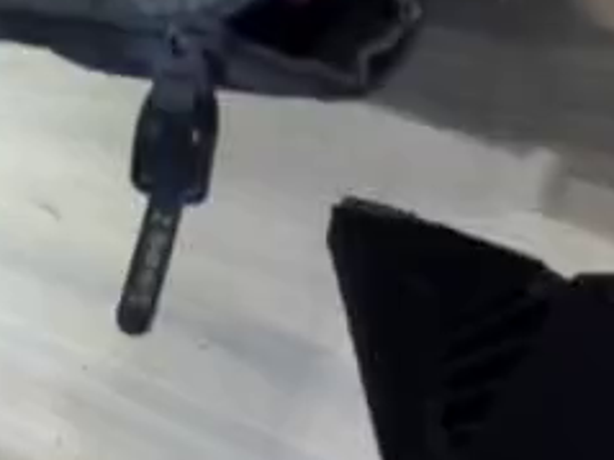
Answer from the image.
What's the depth to point (304, 196)? Tell me briefly. 11.6 in from the camera.
For point (50, 337) and point (525, 186), how much farther from the camera is the first? Tell me briefly. Around 5.8 in, I think.
I'm trying to tell which is farther from the camera, point (291, 286) or point (389, 165). Tell me briefly. It would be point (291, 286).
Give me the range from the camera to point (206, 68). Tell me briefly. Approximately 7.2 in.
Need depth of point (247, 278) from the camera. Tell me briefly. Close to 12.8 in.
